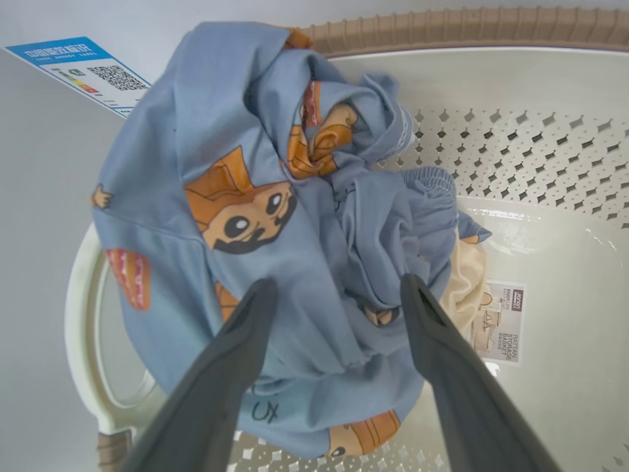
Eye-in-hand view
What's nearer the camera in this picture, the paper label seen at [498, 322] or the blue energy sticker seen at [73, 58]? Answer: The closer one is the blue energy sticker.
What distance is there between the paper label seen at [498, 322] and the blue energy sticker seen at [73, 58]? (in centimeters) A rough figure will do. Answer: Around 29 cm, point to point.
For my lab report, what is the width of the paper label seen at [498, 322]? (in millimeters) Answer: Somewhere near 32 mm.
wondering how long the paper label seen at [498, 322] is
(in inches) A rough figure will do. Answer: around 2 in
